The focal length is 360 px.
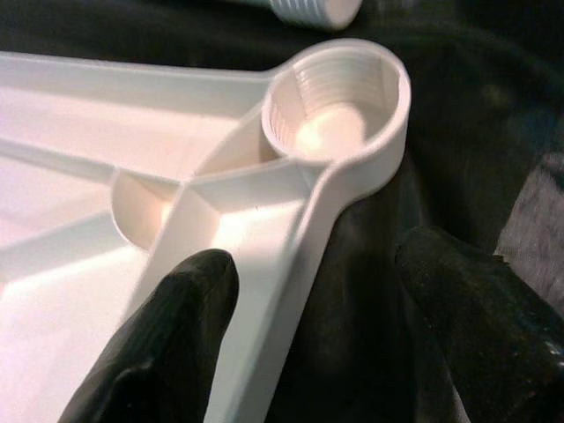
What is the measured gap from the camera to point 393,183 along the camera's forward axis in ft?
0.50

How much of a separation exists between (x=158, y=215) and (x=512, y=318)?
0.506 ft

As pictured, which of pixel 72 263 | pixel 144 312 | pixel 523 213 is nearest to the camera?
pixel 144 312

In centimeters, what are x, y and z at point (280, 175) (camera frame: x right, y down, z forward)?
(-0.2, -1.4, 14.4)

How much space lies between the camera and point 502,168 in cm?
14.2

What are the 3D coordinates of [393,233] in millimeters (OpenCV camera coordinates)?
(44, 9, 144)

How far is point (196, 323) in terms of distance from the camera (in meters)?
0.07

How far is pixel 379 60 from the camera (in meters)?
0.15

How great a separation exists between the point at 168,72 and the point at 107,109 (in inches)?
2.24

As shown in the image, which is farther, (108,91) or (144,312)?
(108,91)

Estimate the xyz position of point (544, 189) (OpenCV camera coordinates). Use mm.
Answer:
(98, -8, 134)

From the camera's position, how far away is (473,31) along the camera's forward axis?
17.3 cm

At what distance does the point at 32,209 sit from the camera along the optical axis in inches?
8.15

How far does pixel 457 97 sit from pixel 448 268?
115 mm

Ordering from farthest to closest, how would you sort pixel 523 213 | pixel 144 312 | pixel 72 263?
pixel 72 263 > pixel 523 213 > pixel 144 312

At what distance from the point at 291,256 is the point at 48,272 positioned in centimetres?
14.2

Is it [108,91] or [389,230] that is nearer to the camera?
[389,230]

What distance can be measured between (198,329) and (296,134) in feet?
0.36

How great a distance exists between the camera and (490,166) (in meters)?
0.14

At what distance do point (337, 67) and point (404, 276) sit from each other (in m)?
0.10

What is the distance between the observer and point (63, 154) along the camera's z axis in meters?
0.21

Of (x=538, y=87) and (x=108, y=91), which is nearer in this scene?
(x=538, y=87)

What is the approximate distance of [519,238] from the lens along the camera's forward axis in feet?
0.43
